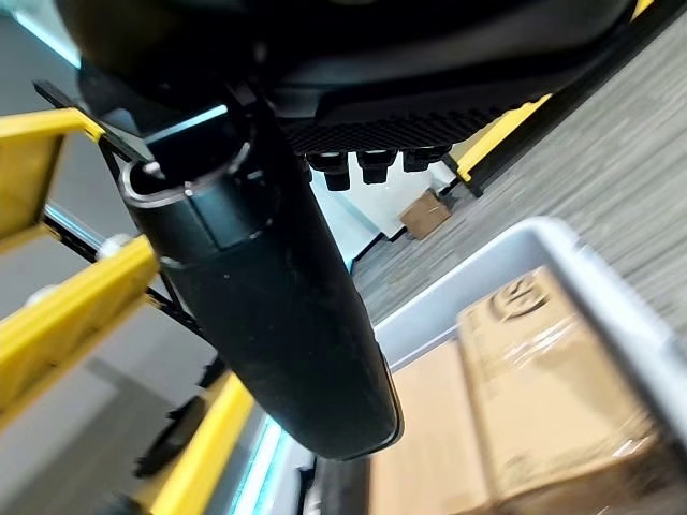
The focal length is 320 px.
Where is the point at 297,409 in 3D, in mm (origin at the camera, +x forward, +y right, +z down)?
(82, -11, 36)

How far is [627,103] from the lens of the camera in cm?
121.3

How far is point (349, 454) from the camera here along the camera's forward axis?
9.9cm

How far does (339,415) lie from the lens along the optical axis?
8.8 cm

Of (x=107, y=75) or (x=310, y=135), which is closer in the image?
(x=107, y=75)

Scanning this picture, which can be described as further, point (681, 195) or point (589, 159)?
point (589, 159)

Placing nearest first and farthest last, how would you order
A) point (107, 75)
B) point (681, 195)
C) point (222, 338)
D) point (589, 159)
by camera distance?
point (107, 75)
point (222, 338)
point (681, 195)
point (589, 159)

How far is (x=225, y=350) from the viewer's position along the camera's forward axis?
0.068 meters

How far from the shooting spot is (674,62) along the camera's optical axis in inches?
44.37

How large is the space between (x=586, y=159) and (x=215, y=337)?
4.999ft

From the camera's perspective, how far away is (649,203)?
0.881m

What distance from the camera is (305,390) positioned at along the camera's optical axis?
7.9 centimetres

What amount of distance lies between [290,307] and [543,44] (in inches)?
2.30

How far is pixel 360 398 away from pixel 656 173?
1.258 meters

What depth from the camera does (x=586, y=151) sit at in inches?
48.36

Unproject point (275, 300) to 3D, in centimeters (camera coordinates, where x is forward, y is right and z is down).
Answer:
(6.2, -1.3, 0.6)

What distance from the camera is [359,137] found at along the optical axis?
0.069 meters

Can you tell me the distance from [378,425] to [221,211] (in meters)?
0.076

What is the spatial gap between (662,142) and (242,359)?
1.388m

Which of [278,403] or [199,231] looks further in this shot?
[278,403]

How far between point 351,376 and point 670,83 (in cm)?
164.5

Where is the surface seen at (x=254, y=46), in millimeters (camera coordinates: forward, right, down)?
(44, -12, -30)

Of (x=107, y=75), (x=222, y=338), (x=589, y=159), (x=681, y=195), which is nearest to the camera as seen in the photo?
(x=107, y=75)
